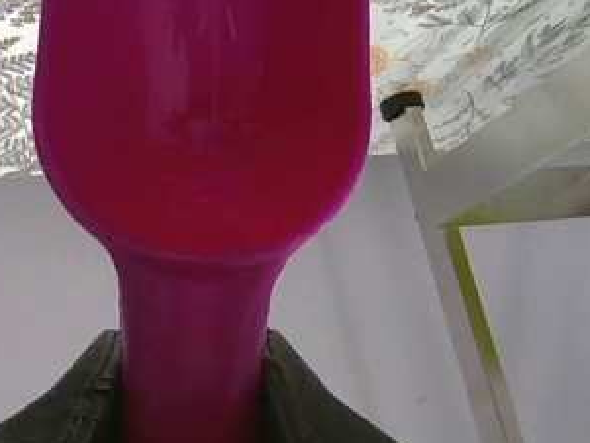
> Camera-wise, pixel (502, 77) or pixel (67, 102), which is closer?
pixel (67, 102)
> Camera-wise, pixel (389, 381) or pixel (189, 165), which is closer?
pixel (189, 165)
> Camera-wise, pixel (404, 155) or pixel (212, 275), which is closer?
pixel (212, 275)
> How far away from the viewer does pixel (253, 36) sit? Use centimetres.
roughly 10.7 centimeters
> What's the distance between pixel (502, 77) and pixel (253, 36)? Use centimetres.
roughly 34.8 centimeters
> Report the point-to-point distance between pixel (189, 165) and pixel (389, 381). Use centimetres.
roughly 42.5 centimeters
